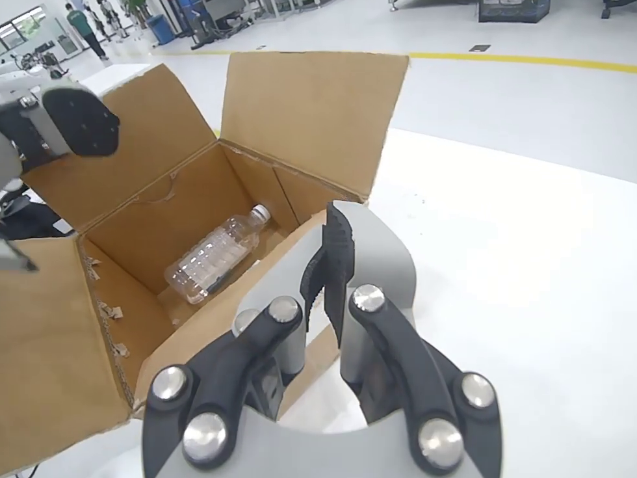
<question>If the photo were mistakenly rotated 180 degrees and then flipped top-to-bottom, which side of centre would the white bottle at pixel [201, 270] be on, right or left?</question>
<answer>right</answer>
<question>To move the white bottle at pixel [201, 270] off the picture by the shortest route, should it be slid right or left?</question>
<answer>left</answer>
